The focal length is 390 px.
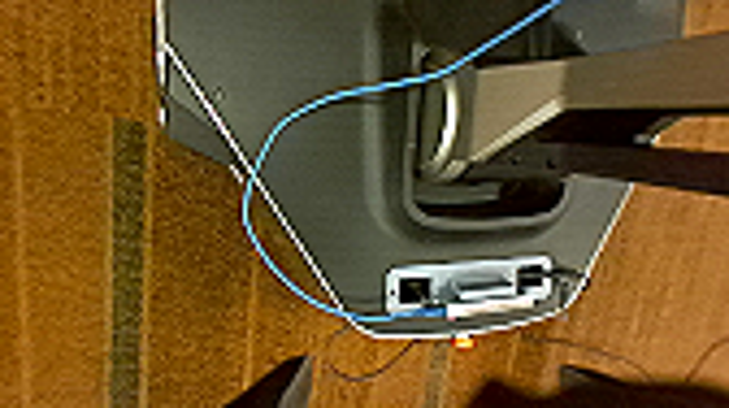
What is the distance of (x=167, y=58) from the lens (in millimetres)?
353

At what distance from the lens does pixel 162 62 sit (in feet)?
1.150

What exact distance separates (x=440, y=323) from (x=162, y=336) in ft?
1.704

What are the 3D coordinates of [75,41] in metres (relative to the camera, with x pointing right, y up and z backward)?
(-0.419, 0.238, -0.571)

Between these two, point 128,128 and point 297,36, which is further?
point 128,128

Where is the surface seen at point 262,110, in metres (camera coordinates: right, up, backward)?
(-0.103, 0.095, -0.397)

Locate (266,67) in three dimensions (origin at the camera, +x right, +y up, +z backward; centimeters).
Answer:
(-9.8, 13.8, -39.5)

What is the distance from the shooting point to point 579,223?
51.6 cm

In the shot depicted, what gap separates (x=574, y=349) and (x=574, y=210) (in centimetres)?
70.3

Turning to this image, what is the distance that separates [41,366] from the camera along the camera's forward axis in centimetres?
65.4

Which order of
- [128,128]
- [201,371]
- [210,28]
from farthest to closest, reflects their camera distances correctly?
[201,371] > [128,128] > [210,28]

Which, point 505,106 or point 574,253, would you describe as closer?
point 505,106

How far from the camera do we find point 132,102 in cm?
60.8

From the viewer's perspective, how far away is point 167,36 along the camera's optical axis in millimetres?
355

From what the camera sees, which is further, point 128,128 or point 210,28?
point 128,128

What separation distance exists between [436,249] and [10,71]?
639 mm

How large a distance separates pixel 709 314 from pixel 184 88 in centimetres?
151.7

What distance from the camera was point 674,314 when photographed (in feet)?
3.707

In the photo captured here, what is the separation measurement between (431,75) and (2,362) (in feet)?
2.619

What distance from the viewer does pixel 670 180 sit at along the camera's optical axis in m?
0.213

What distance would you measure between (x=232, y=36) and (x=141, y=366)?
61.6cm

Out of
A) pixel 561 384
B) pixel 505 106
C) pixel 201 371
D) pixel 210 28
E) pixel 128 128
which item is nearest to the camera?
pixel 561 384

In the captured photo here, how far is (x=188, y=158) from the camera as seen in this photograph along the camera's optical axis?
0.650 meters
